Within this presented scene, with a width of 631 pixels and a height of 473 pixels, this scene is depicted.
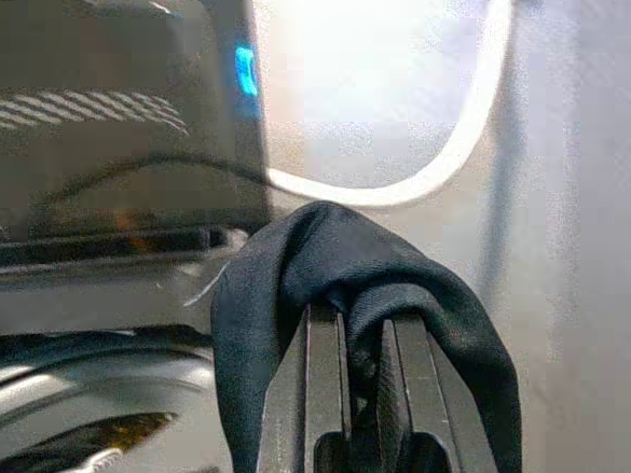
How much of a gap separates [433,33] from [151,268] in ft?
1.312

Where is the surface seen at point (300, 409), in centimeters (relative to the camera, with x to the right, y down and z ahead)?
(-0.2, 2.8, 7.0)

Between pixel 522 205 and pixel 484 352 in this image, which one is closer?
pixel 484 352

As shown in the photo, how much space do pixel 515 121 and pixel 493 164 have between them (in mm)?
56

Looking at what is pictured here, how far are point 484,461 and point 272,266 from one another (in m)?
0.058

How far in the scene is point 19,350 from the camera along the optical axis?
457mm

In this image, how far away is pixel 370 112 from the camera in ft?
1.659

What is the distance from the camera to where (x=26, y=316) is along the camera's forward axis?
42.7 centimetres

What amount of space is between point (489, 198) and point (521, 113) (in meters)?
0.109

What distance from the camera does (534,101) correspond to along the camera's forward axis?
530 millimetres

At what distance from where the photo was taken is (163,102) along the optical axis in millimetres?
379

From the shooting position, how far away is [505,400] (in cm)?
10.2

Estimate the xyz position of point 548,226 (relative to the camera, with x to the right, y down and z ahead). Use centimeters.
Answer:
(30.2, -1.2, 57.3)

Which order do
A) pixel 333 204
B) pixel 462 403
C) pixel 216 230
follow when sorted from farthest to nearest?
pixel 216 230
pixel 333 204
pixel 462 403

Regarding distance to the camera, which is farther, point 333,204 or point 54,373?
point 54,373

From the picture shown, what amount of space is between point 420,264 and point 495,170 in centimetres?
51.4

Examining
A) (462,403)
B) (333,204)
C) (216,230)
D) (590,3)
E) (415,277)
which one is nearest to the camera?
(462,403)

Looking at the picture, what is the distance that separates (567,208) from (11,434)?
697 mm

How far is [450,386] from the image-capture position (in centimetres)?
7.5

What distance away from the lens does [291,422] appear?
69 millimetres

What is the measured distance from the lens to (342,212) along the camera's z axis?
11.4cm

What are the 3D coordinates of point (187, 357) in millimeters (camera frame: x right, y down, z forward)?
(-133, 126, 451)
